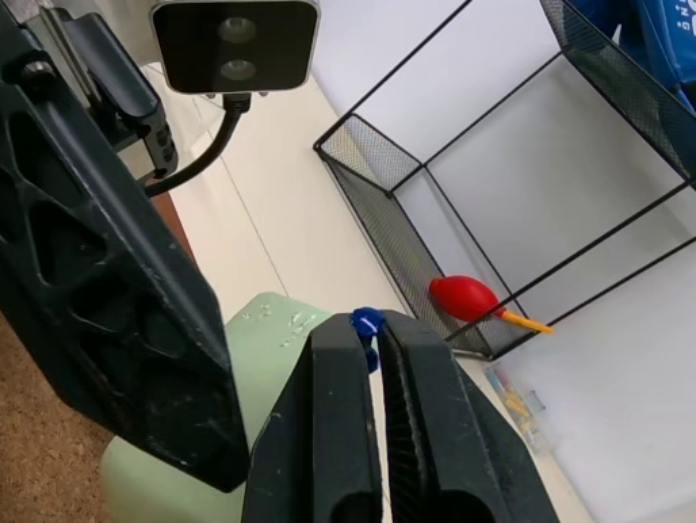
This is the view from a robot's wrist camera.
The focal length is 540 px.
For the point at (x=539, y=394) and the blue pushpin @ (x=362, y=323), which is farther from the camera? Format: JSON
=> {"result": "point at (x=539, y=394)"}
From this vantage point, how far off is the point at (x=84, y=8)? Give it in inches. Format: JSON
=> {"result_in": 4.6}
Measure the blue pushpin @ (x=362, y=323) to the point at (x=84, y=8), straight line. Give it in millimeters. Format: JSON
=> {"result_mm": 96}
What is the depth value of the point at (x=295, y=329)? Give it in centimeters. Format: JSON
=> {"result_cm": 12.3}
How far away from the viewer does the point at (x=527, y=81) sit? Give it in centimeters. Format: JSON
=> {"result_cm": 70.2}
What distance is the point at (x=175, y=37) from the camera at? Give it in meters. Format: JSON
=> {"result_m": 0.121}
